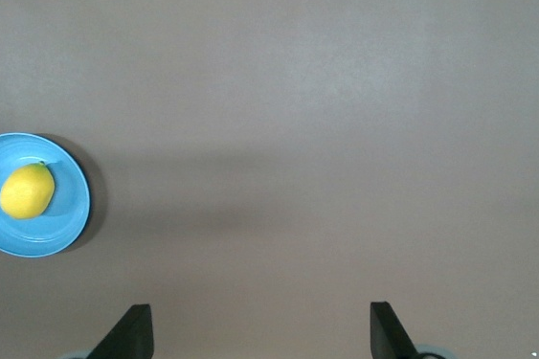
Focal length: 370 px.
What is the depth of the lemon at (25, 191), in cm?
54.4
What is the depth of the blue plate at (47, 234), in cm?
59.1
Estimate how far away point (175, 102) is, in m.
0.571
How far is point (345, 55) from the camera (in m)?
0.561
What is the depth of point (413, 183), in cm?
59.8
